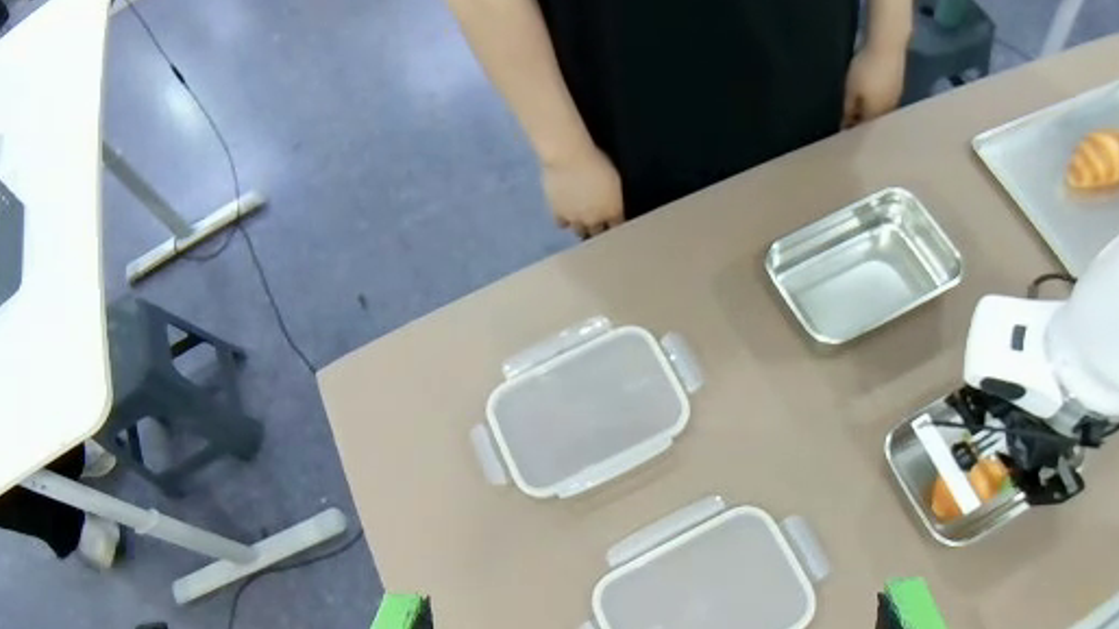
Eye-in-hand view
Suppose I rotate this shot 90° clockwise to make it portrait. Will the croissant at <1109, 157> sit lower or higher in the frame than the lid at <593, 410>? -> lower
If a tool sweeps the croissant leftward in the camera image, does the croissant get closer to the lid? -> yes
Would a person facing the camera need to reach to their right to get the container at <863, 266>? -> no
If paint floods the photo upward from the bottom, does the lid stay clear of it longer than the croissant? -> no
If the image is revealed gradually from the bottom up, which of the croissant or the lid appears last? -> the croissant
